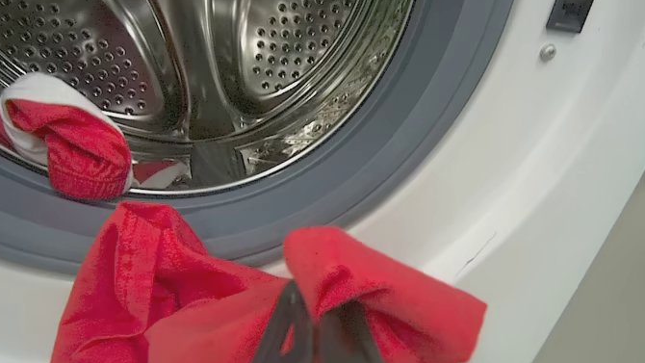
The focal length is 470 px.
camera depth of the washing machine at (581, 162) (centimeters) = 28
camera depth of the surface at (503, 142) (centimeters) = 28
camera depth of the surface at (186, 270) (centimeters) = 22
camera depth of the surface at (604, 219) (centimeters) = 31
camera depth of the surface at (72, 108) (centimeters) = 27
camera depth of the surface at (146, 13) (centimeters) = 51
